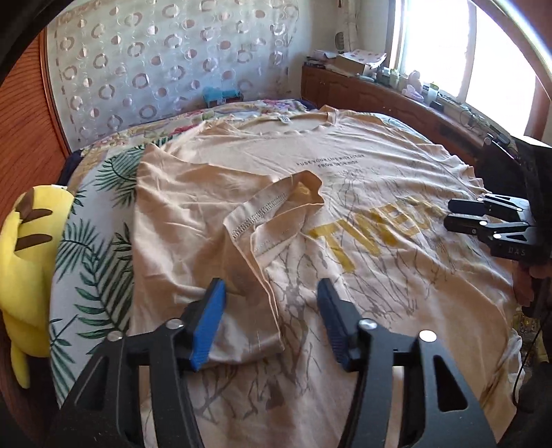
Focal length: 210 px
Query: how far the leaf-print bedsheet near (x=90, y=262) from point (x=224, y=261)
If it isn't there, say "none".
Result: It comes to 13.5 cm.
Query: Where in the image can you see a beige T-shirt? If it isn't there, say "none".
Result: (x=380, y=179)
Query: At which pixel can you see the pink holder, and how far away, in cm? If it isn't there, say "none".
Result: none
